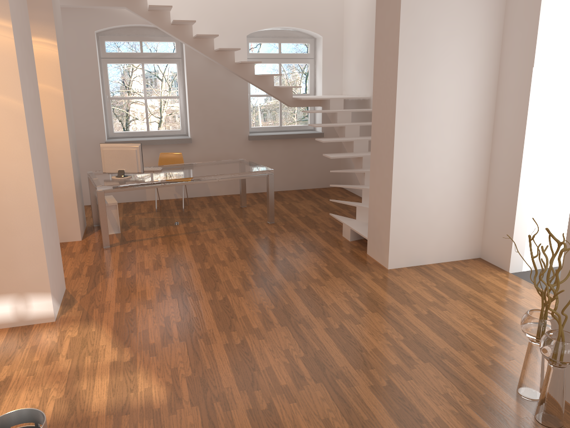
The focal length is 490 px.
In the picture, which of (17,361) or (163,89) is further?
(163,89)

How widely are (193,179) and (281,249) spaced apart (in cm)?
144

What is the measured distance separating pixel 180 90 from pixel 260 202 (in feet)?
7.52

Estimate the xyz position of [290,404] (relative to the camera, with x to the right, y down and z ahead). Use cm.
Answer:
(3, 116, 300)

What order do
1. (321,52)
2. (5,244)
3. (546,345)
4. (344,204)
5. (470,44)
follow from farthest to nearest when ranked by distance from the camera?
(321,52)
(344,204)
(470,44)
(5,244)
(546,345)

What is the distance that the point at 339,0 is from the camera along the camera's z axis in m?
8.22

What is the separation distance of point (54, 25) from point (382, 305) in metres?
4.62

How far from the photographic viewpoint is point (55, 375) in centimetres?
332

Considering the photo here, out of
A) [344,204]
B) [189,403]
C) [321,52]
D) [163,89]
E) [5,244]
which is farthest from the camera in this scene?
[163,89]

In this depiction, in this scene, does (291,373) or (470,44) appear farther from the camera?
(470,44)

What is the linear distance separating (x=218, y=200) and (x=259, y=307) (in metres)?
4.07

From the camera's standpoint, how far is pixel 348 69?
8.32m

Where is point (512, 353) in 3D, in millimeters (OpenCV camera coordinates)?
(1626, 997, 3530)

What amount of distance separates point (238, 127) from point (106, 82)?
2.20 metres

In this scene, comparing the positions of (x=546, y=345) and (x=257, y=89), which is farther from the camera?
(x=257, y=89)

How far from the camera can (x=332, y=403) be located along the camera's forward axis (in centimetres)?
300

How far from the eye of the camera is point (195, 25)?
7.68 meters

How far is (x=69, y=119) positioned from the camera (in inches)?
235

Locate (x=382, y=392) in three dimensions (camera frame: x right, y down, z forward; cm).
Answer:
(61, 112, 311)

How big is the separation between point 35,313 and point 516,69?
4788 millimetres

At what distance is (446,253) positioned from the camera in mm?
5272

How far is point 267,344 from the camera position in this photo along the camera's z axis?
3682 mm

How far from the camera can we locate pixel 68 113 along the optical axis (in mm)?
5974
